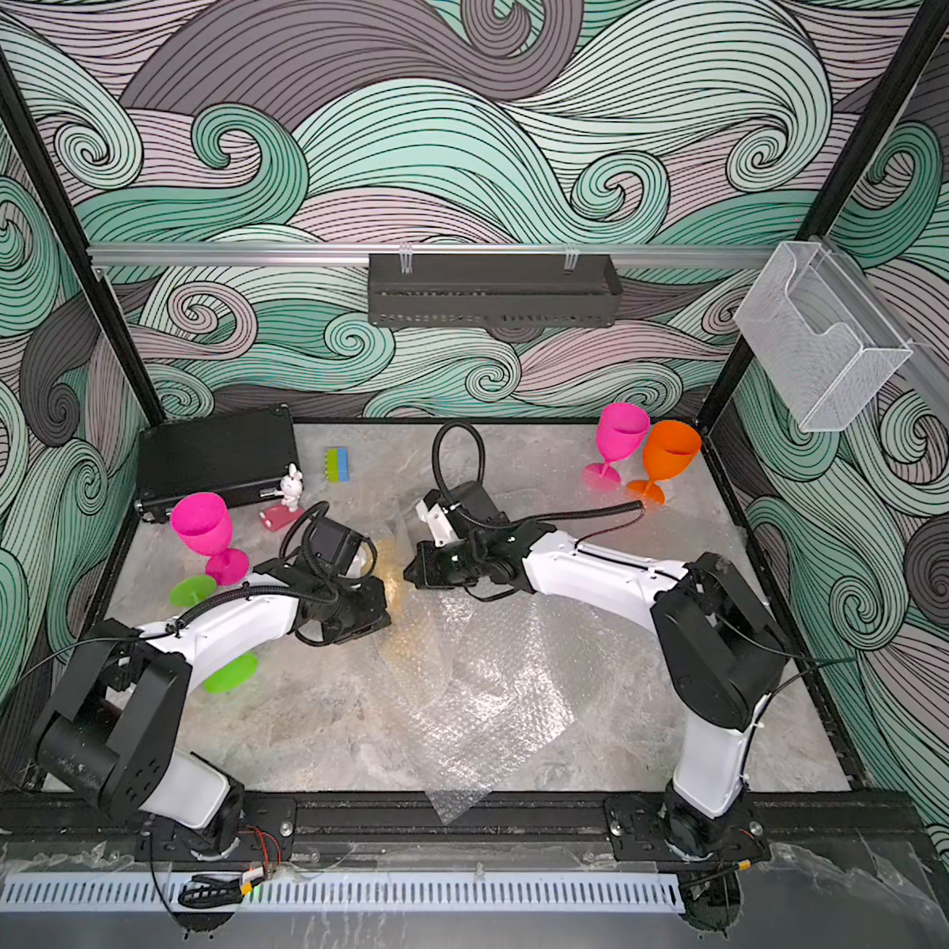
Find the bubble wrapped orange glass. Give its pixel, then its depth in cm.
(671, 448), 97.9 cm
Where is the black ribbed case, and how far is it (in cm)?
(244, 452), 119.7 cm
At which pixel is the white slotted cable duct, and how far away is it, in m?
(642, 890), 0.710 m
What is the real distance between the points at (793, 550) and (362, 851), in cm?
85.6
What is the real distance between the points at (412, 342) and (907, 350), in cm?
74.9
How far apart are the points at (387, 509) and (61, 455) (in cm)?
55.6
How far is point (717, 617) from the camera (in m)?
0.55
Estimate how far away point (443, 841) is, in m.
0.74
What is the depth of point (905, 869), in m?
0.71
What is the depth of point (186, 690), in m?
0.47
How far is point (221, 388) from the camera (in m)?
1.21
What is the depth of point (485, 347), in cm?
115.3
